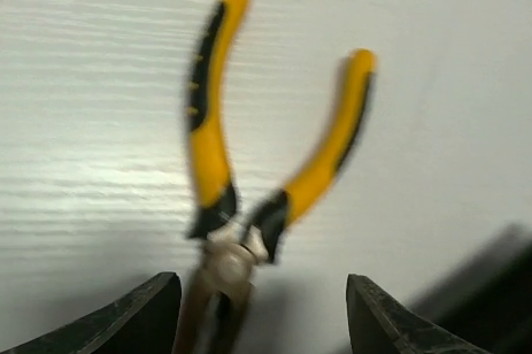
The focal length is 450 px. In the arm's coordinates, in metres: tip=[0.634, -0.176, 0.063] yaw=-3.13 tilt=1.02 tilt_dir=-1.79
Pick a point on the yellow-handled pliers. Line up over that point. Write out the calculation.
Yellow-handled pliers: at (226, 255)
Going straight down, the gripper lands at: (243, 283)
Error right in the image ≈ -0.006 m
Error up in the image ≈ 0.011 m
Image right, in the arm's axes = (cos(yaw), sin(yaw)) = (cos(-3.13), sin(-3.13)) = (-1.000, -0.012)
Image up, in the arm's axes = (-sin(yaw), cos(yaw)) = (0.012, -1.000)
Move = error right * image right + error up * image up = -0.006 * (-1.000, -0.012) + 0.011 * (0.012, -1.000) = (0.006, -0.011) m
Goal = tip + move = (0.634, -0.176) + (0.006, -0.011) = (0.640, -0.187) m
Length of the move = sqrt(0.006^2 + (-0.011)^2) = 0.013 m
Lined up already (within 0.02 m)? 0.013 < 0.02, so yes
